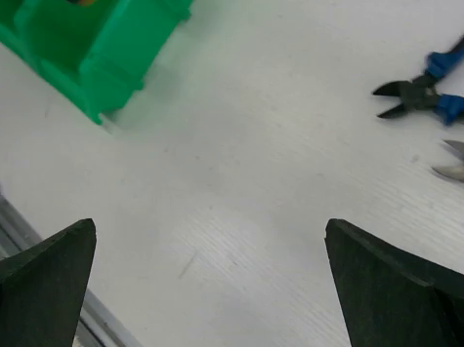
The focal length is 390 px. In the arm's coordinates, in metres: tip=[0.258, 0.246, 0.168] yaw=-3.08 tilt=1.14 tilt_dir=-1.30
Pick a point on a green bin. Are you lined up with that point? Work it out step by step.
Green bin: pixel (95, 51)
Where the gripper would land if it went straight down: (305, 249)
Error right in the image ~ -0.153 m
Error up in the image ~ 0.171 m
Image right, in the arm's axes = (cos(yaw), sin(yaw)) = (cos(-3.08), sin(-3.08)) = (-0.998, -0.062)
Image up, in the arm's axes = (-sin(yaw), cos(yaw)) = (0.062, -0.998)
Move = error right * image right + error up * image up = -0.153 * (-0.998, -0.062) + 0.171 * (0.062, -0.998) = (0.163, -0.161) m
Goal = tip + move = (0.258, 0.246) + (0.163, -0.161) = (0.421, 0.085) m
Distance to move = sqrt(0.163**2 + (-0.161)**2) = 0.229 m
Lined up (within 0.02 m)? 0.229 >= 0.02, so no
